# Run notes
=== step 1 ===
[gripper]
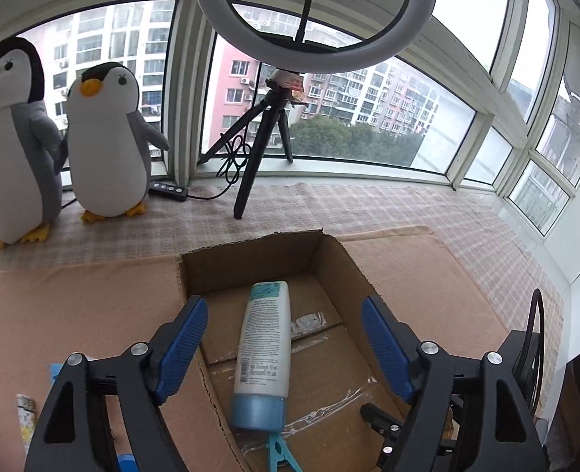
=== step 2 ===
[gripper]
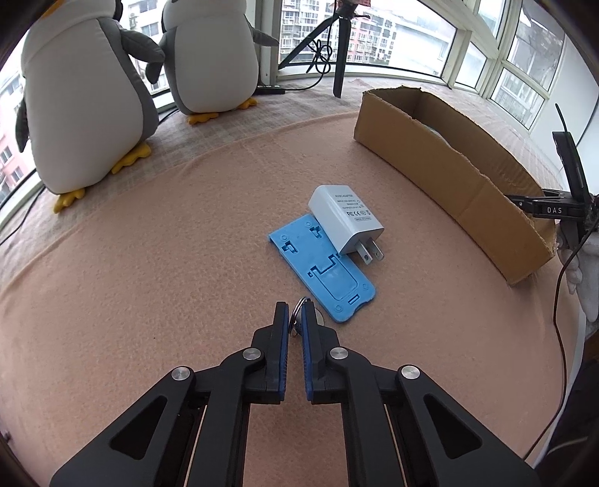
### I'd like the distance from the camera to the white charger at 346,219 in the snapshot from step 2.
Depth: 14.0 cm.

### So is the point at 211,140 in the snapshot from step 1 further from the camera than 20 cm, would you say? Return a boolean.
True

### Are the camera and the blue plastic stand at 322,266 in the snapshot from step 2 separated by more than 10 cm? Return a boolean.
True

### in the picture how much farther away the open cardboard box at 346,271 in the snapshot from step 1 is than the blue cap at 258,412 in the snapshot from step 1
About 10.3 cm.

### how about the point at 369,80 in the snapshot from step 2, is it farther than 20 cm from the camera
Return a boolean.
True

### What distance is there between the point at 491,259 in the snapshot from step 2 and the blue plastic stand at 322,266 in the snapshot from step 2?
About 17.7 cm, straight-line.

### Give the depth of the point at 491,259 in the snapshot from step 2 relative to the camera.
Roughly 16.4 cm.

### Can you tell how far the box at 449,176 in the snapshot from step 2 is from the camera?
The depth is 16.6 cm.

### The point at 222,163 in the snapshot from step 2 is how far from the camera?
I'd estimate 20.1 cm.

